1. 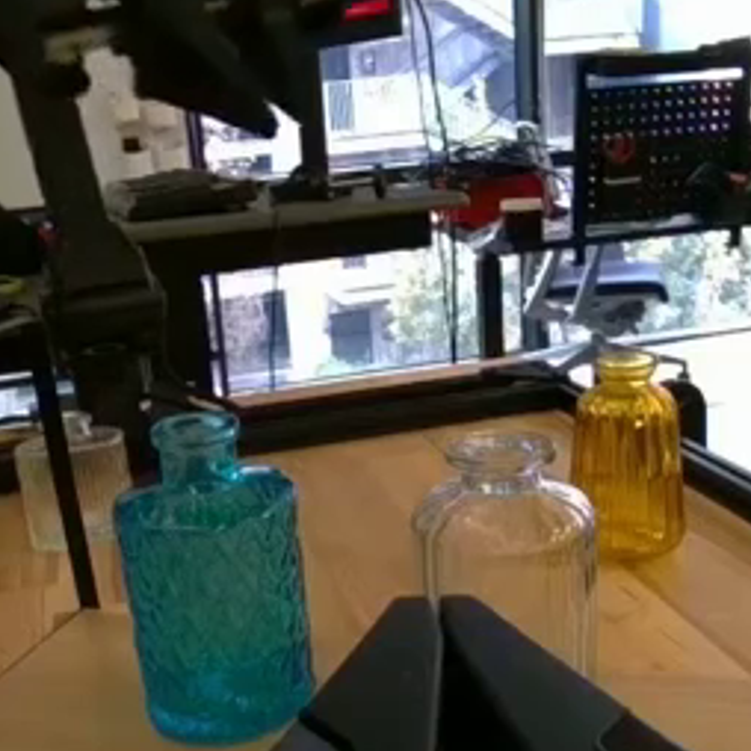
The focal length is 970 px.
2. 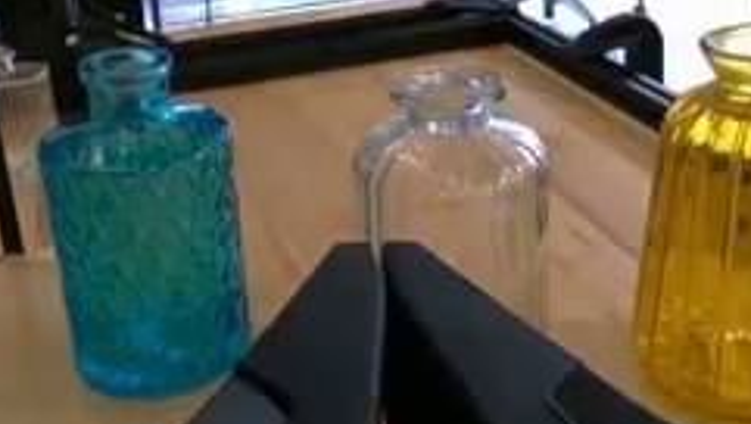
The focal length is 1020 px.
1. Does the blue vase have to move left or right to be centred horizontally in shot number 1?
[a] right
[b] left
a
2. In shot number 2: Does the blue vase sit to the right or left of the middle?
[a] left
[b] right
a
